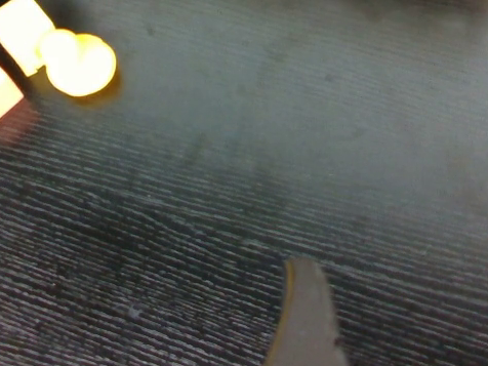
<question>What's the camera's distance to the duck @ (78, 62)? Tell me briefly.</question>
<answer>About 43.8 cm.</answer>
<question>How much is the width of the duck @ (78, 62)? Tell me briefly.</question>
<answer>5.1 cm or so.</answer>
